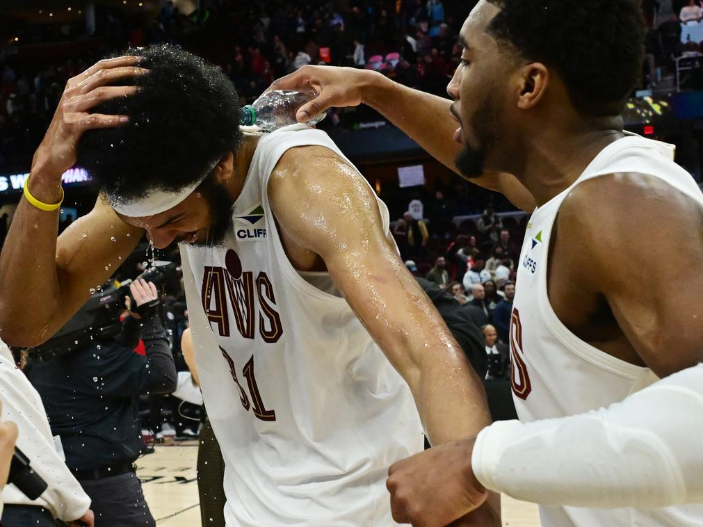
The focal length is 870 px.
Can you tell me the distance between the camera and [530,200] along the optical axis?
246 cm

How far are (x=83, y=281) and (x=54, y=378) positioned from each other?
8.41 feet

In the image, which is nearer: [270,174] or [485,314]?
[270,174]

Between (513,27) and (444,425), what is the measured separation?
79 centimetres

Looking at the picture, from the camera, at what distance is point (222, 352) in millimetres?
2544

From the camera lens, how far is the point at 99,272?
2.70 meters

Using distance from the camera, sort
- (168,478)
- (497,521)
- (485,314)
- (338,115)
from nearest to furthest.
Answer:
(497,521), (168,478), (485,314), (338,115)

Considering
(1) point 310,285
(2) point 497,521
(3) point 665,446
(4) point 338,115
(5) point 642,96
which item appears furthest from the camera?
(4) point 338,115

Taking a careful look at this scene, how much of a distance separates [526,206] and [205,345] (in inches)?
40.4

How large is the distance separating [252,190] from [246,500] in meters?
0.86

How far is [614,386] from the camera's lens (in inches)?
62.5

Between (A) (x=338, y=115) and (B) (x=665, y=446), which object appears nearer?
(B) (x=665, y=446)

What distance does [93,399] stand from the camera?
503cm

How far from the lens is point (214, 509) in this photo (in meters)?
4.16

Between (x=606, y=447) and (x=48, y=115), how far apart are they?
20669 mm

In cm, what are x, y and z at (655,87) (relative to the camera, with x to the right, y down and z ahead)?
(558, -324, 1583)

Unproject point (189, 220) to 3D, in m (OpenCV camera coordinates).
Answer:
(-0.43, -0.11, 2.29)

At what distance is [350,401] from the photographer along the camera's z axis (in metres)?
2.34

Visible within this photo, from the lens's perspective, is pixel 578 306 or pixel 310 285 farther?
pixel 310 285

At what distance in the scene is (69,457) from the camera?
4897mm

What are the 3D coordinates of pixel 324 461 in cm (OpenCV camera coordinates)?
(-7, 52, 229)

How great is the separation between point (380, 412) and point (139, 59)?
3.67 ft

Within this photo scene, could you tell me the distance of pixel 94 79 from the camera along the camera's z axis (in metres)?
2.16
